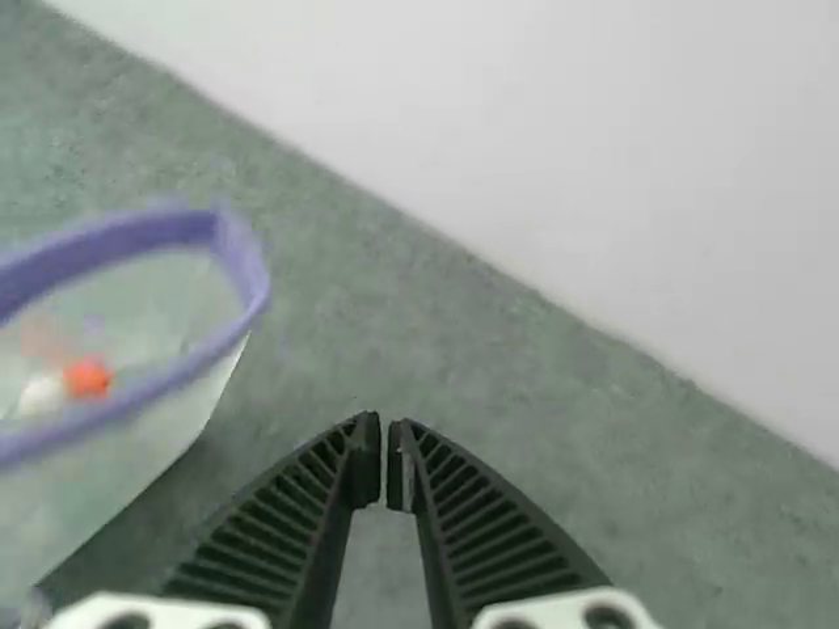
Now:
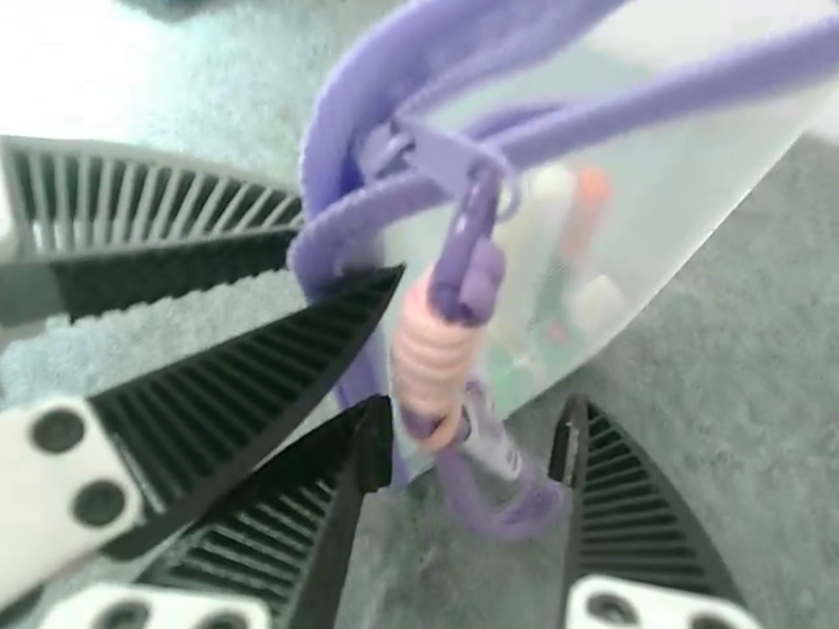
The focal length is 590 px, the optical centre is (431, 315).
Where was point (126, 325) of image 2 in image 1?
out of view
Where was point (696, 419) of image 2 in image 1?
hidden
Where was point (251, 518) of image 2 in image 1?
on the gripper
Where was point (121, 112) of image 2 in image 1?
out of view
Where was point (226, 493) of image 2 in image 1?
on the gripper
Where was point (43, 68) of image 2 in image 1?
out of view
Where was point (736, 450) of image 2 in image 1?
hidden
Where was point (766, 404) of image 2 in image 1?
hidden
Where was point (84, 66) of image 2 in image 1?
out of view
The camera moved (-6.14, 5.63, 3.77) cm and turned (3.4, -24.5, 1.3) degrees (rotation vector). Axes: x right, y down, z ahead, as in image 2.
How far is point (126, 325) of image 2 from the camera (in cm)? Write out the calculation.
Match in image 1: out of view, so can't triangulate
Depth by eye ≈ 32.6 cm
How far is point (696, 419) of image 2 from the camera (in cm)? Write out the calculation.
Match in image 1: hidden, so can't triangulate
Depth by eye ≈ 28.2 cm
